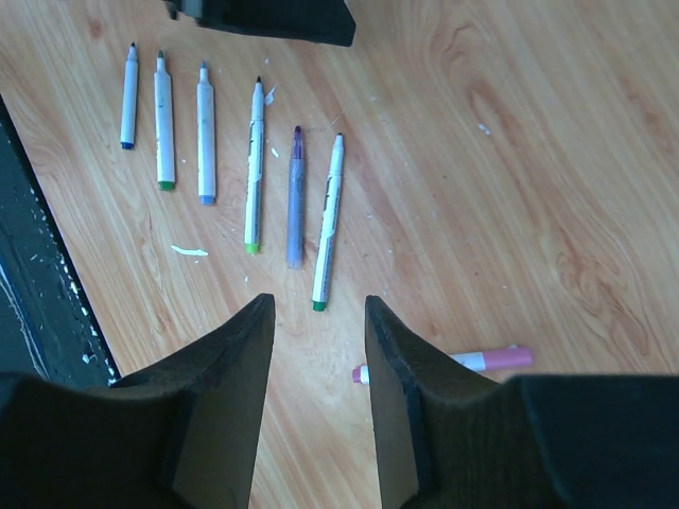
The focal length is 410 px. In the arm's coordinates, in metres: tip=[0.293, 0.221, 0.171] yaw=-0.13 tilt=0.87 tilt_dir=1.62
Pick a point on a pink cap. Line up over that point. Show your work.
Pink cap: pixel (510, 357)
Spot straight below the gripper: (372, 275)
Offset right in the image ≈ 0.095 m
Offset up in the image ≈ -0.052 m
Image right, in the arm's axes = (cos(yaw), sin(yaw)) = (cos(-0.13), sin(-0.13)) = (0.992, -0.130)
Image up, in the arm's axes = (-sin(yaw), cos(yaw)) = (0.130, 0.992)
Move = offset right × image right + offset up × image up = 0.095 × (0.992, -0.130) + (-0.052) × (0.130, 0.992) = (0.087, -0.064) m
New position = tip + move = (0.293, 0.221) + (0.087, -0.064) = (0.380, 0.157) m
Distance to move = √(0.087² + (-0.064)²) = 0.108 m
Lined up before moving (within 0.02 m)? 0.108 ≥ 0.02, so no
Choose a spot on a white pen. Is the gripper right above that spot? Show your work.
White pen: pixel (331, 209)
Spot straight below the gripper: (372, 275)
Offset right in the image ≈ -0.028 m
Offset up in the image ≈ 0.048 m
Image right, in the arm's axes = (cos(yaw), sin(yaw)) = (cos(-0.13), sin(-0.13)) = (0.992, -0.130)
Image up, in the arm's axes = (-sin(yaw), cos(yaw)) = (0.130, 0.992)
Move = offset right × image right + offset up × image up = -0.028 × (0.992, -0.130) + 0.048 × (0.130, 0.992) = (-0.022, 0.051) m
New position = tip + move = (0.293, 0.221) + (-0.022, 0.051) = (0.271, 0.272) m
Distance to move = √((-0.022)² + 0.051²) = 0.056 m
Lined up (within 0.02 m)? 0.056 ≥ 0.02, so no
